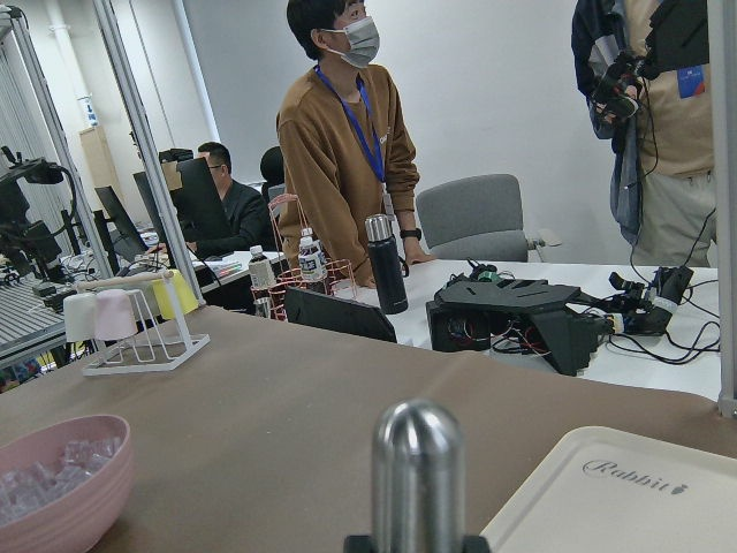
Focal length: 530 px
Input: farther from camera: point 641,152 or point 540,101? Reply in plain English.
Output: Comparing point 641,152 with point 540,101, the object at greater depth is point 540,101.
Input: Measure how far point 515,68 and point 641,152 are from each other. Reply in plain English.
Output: A straight line from point 515,68 to point 641,152 would be 1.27 m long.
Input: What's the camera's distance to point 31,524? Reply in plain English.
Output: By my estimate, point 31,524 is 0.48 m from the camera.
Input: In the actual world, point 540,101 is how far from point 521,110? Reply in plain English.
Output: A string stretched from point 540,101 to point 521,110 would measure 0.10 m.
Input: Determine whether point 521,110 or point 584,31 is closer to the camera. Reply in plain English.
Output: The nearer to the camera, of point 521,110 and point 584,31, is point 584,31.
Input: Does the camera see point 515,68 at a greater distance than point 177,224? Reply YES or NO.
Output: YES
